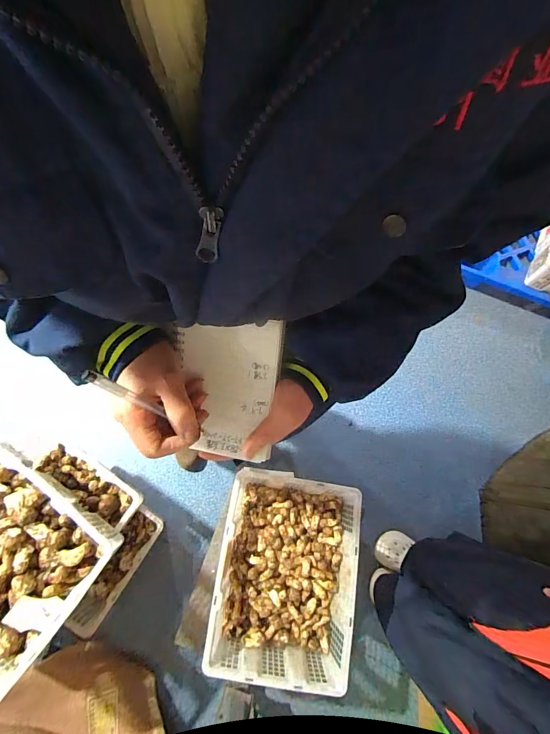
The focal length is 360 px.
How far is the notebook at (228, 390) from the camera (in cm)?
37.1
